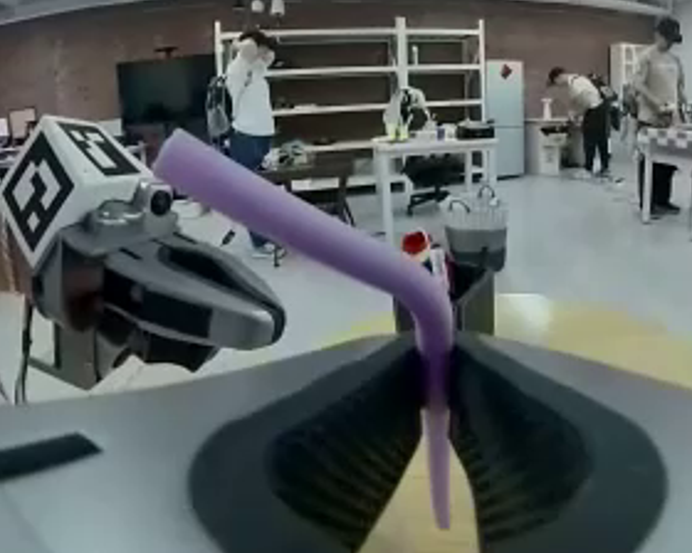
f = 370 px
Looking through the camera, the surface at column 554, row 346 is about 0.46 meters away.
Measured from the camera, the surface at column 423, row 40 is 3.76 meters away.
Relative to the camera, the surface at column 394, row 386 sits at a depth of 0.10 meters.
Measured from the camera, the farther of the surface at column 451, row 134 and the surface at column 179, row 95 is the surface at column 179, row 95.
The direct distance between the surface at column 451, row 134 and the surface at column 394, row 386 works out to 2.60 meters.
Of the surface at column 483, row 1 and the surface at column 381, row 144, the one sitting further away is the surface at column 483, row 1.
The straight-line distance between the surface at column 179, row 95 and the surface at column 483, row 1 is 3.94 meters.
